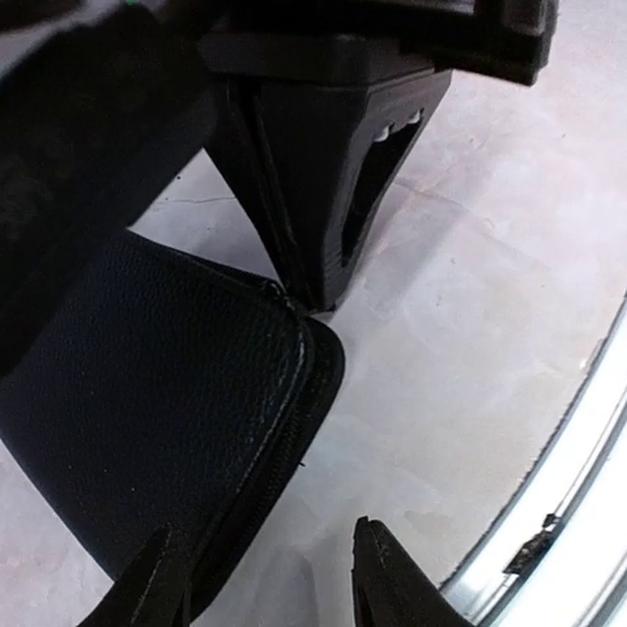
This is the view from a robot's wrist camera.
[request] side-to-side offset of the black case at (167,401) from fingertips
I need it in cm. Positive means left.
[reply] 3.0
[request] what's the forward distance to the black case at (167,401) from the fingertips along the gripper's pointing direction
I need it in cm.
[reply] 4.7
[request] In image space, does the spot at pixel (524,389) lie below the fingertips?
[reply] no
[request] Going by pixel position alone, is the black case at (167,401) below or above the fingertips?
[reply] above
